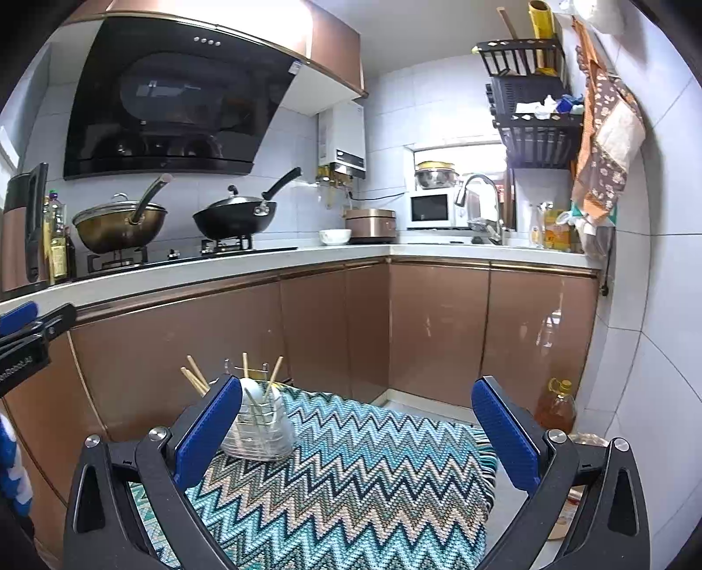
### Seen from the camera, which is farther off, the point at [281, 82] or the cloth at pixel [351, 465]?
That would be the point at [281, 82].

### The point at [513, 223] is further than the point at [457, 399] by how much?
The point at [513, 223] sits 17.9 cm further back.

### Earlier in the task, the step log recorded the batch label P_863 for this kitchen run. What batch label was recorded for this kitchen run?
The recorded batch label was P_863.

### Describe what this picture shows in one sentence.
A wide-angle view of a kitchen with brown cabinets, two pans on a stove and a wire basket on a zigzag-patterned cloth, seen past an open black gripper with blue pads.

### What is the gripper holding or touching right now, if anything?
The gripper does not appear to be holding anything, as its blue-padded fingers are open.

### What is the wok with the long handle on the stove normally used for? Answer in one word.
Cooking

